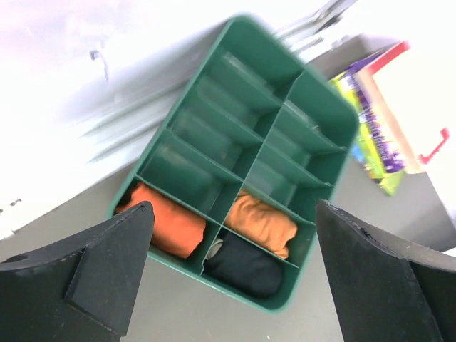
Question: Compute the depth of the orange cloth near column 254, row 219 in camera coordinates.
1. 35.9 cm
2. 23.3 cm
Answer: 1. 35.9 cm

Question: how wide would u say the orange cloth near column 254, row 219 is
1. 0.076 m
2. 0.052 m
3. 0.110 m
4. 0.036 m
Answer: 2. 0.052 m

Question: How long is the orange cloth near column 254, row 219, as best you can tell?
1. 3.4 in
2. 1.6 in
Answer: 1. 3.4 in

